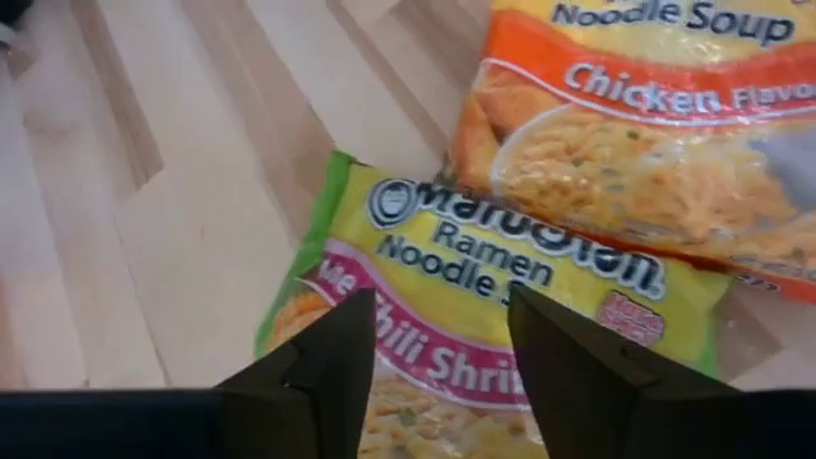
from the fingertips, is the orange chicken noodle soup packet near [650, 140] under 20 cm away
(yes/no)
yes
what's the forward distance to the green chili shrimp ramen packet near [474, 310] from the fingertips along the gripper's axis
0.4 in along the approach axis.
